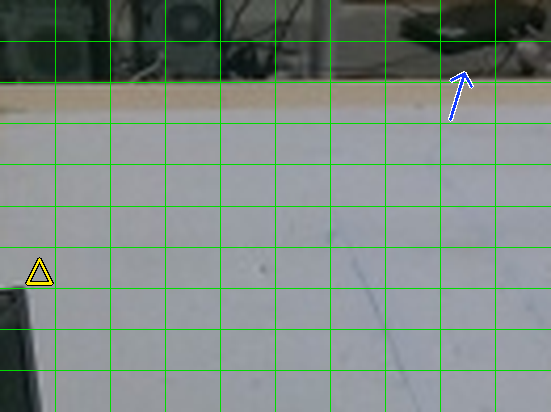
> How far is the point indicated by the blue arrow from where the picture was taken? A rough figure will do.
2222 mm.
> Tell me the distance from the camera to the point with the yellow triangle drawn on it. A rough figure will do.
318 mm.
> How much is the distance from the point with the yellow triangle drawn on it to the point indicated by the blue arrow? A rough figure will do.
2010 mm.
